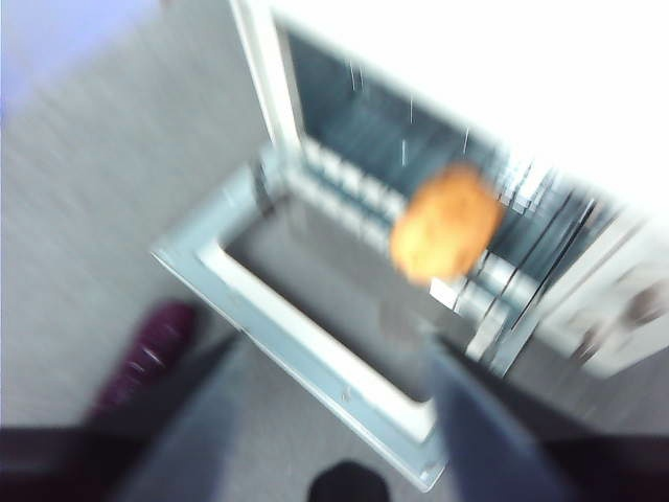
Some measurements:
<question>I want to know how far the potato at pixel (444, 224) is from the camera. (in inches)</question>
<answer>about 12.8 inches</answer>
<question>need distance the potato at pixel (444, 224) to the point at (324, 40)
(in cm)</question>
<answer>about 14.8 centimetres</answer>
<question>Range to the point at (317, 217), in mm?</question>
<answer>about 486 millimetres</answer>
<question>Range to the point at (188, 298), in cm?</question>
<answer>about 44.9 centimetres</answer>
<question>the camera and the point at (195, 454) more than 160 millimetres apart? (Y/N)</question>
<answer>N</answer>
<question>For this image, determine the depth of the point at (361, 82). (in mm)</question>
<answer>about 519 millimetres</answer>
